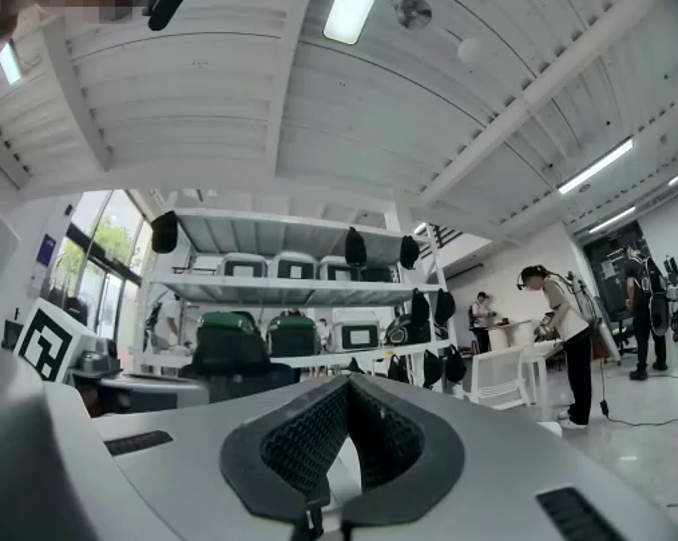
Tell me the distance from the viewpoint to point (214, 131). No need to be exact.
1.5 m
Tell me the distance from the viewpoint to point (203, 247). No need to be exact.
1.5 m
Tell me the distance from the viewpoint to point (527, 229). No need to be exact.
3.1 m
Tell me the distance from the viewpoint to point (441, 314). No need to be exact.
1.3 m
Tell me the distance from the viewpoint to point (344, 199). No need to be exact.
2.2 m
